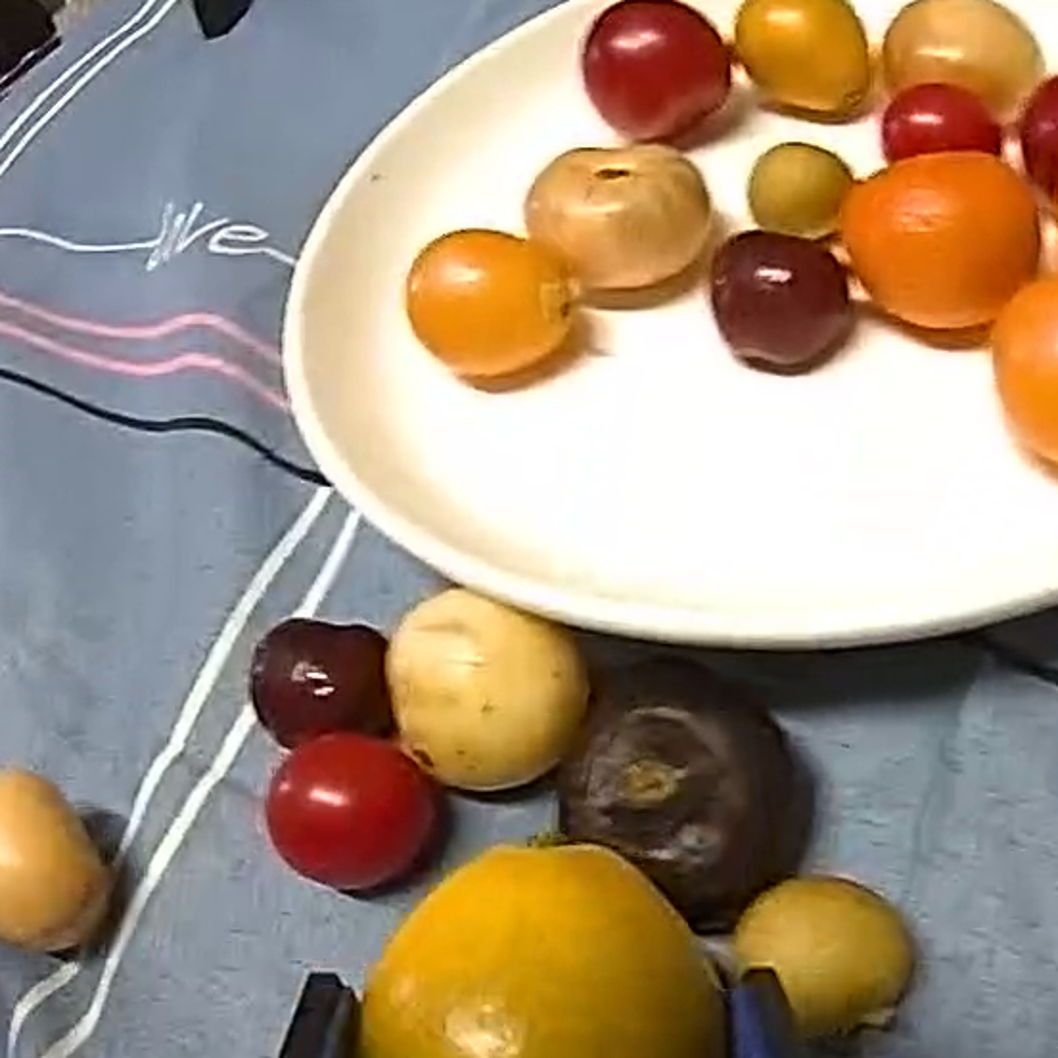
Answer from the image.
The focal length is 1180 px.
If a push sent the red tomato at [347, 800] sliding toward the yellow-green fruit at [539, 1051], which direction would it head from the camera's viewpoint, right or left?
Answer: right
If the red tomato at [347, 800] slid sideways at a constant speed, which way, right or left, would get it out of the photo later?
Answer: right
If paint floods the photo upward from the bottom, does the red tomato at [347, 800] stay clear of it longer than the yellow-green fruit at [539, 1051]?
Answer: yes
Of the yellow-green fruit at [539, 1051] and the red tomato at [347, 800], is the red tomato at [347, 800] the one that isn't nearer the camera?
Answer: yes
